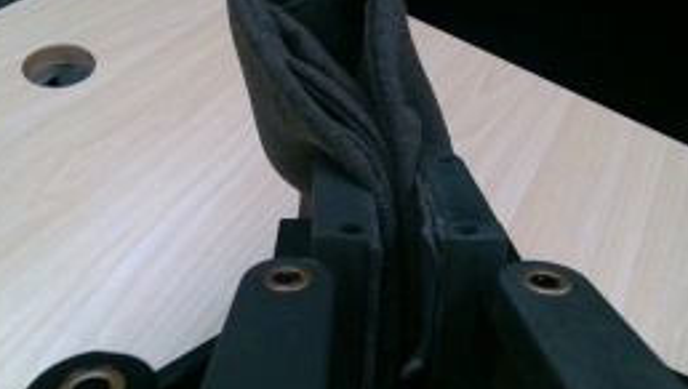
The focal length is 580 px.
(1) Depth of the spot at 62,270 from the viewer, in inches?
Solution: ~12.2 in
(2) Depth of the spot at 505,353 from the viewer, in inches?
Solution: ~2.8 in
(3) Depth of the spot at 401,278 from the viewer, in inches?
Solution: ~3.7 in
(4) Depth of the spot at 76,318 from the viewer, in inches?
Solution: ~11.5 in
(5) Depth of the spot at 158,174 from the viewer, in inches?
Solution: ~14.2 in
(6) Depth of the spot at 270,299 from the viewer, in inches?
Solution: ~2.7 in
